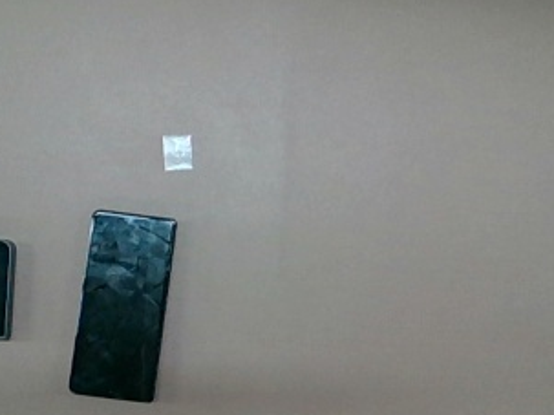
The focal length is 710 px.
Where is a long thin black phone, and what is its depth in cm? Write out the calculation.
Pixel: (130, 245)
Edges: (110, 398), (134, 215)
Span in the image = sqrt((134 - 110)^2 + (398 - 215)^2) = 185 px
True span ≈ 15.7 cm
Distance = focal length * true span / span in the image = 710 * 15.7 / 185 = 60.3 cm
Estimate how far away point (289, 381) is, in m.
0.618
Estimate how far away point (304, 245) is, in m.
0.619
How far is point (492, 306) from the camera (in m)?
0.632
